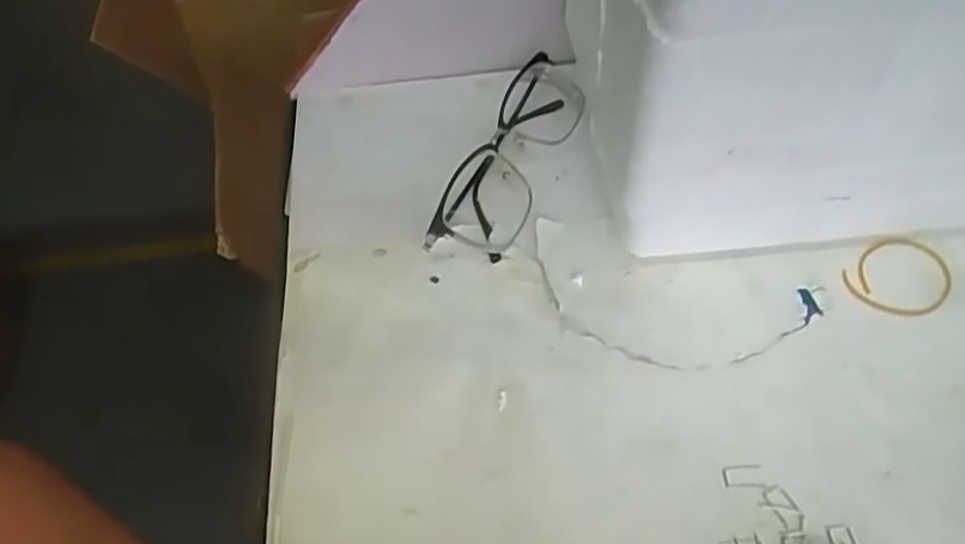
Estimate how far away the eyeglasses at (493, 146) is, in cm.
39.7
